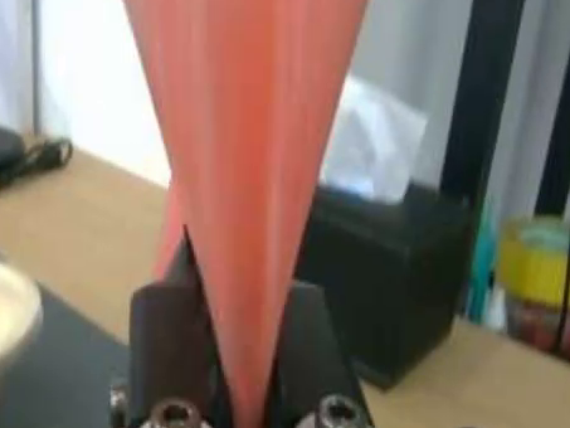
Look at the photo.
Tell me how much more distant the spot at (134,166) is than the spot at (384,324). Roughly is fine.
Answer: Roughly 38 centimetres
is the spot at (419,355) more distant from the lens than the spot at (282,418)
Answer: Yep
So how far away from us is the spot at (134,108) in this picture? Roughly is fine.
Answer: Roughly 82 centimetres
Give me the range from the camera to the spot at (22,67). Roughly is fine.
Answer: Roughly 91 centimetres
Could you check if the spot at (48,13) is closer to the camera than 50 centimetres?
Answer: Nope
Distance of the spot at (134,108) relative to the spot at (22,67)? Roughly is fine.
Answer: Roughly 23 centimetres
